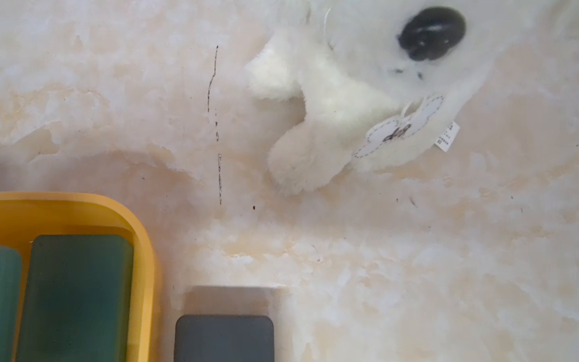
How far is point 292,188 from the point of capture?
0.269 m

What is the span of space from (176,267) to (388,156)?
182 millimetres

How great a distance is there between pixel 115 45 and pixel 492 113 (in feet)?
1.143

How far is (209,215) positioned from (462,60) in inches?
7.60

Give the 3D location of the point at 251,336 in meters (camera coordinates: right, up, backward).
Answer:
(-0.026, -0.098, -0.216)

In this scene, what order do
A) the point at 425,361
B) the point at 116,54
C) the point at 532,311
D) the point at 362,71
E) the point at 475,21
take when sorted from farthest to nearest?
the point at 116,54, the point at 532,311, the point at 425,361, the point at 362,71, the point at 475,21

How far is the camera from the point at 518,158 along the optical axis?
12.47 inches

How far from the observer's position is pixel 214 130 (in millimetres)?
294

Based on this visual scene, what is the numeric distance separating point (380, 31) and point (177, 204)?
196mm

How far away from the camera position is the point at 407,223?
0.286 meters

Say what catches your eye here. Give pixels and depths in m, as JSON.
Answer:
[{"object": "white plush toy", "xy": [419, 26], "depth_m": 0.127}, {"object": "table", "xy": [471, 283], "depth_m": 0.276}]

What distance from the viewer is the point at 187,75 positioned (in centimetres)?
31.0

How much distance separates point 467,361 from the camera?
0.255 meters

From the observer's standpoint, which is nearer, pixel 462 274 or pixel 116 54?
pixel 462 274

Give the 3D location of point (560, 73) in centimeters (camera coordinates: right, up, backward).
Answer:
(23.2, 8.5, -35.1)

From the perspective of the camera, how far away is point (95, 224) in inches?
8.42

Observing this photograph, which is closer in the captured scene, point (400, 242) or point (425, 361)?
point (425, 361)

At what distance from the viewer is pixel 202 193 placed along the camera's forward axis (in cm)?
27.3
